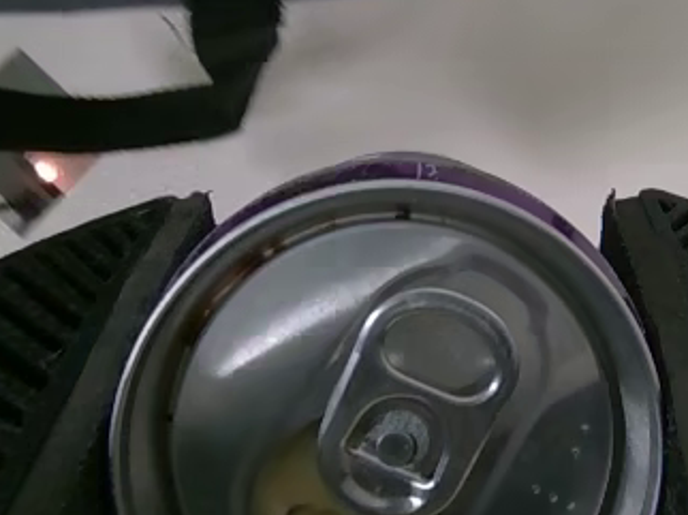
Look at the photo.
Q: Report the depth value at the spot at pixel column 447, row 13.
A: 14.6 in.
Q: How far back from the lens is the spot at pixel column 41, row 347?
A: 3.7 in.
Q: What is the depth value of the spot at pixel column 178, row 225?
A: 4.3 in.
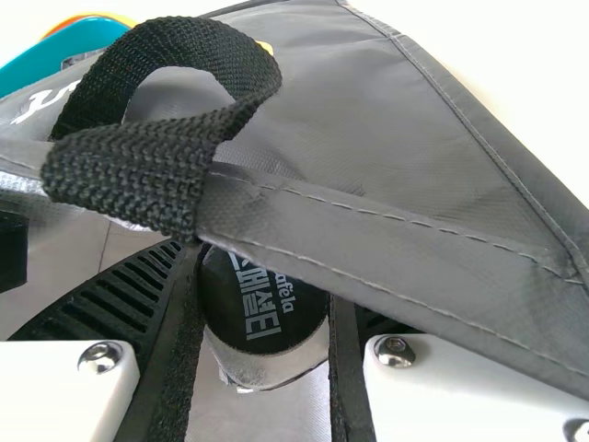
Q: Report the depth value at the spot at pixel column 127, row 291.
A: 3.4 in.
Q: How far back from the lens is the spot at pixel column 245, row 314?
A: 4.1 in.
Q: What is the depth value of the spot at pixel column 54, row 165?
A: 2.6 in.
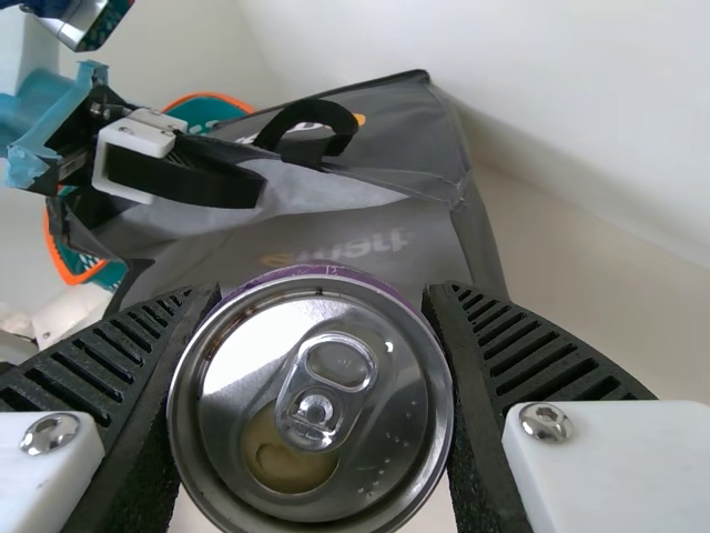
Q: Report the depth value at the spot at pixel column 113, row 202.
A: 11.0 in.
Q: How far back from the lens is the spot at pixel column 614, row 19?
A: 12.8 in.
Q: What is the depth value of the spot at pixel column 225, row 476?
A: 3.3 in.
